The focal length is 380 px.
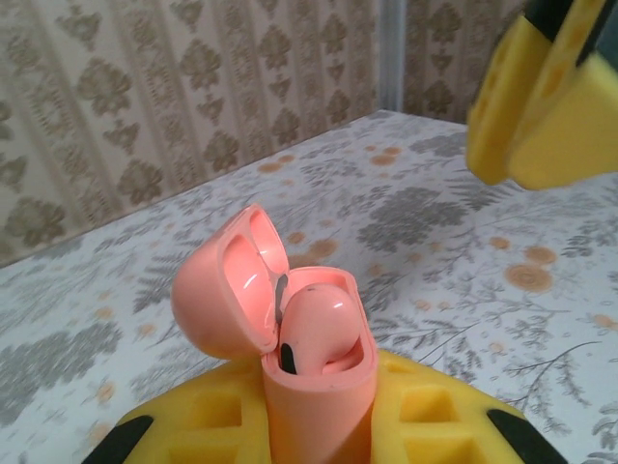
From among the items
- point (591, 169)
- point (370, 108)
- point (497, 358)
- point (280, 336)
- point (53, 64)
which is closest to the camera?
point (280, 336)

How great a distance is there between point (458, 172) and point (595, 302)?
0.267 m

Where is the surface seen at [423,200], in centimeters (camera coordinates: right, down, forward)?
(14.2, -4.1, 48.2)

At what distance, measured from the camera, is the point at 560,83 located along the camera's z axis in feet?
0.345

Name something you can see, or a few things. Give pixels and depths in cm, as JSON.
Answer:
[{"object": "open case", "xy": [319, 388], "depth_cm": 5.9}]

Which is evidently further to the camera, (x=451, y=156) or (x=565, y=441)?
(x=451, y=156)

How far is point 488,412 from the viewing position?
6.1cm

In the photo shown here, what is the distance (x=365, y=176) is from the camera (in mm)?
554

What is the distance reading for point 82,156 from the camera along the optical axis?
0.496 m

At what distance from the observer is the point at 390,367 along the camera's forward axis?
0.078m

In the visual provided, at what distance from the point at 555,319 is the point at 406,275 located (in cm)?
12.8

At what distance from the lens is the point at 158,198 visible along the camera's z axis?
1.926 feet

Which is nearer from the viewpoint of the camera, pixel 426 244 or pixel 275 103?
pixel 426 244

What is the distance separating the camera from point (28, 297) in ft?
1.294

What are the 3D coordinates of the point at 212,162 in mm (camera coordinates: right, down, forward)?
(-167, -117, 630)

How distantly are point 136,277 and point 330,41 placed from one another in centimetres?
55.9

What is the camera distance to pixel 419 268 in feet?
1.227

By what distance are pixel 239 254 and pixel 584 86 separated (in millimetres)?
97
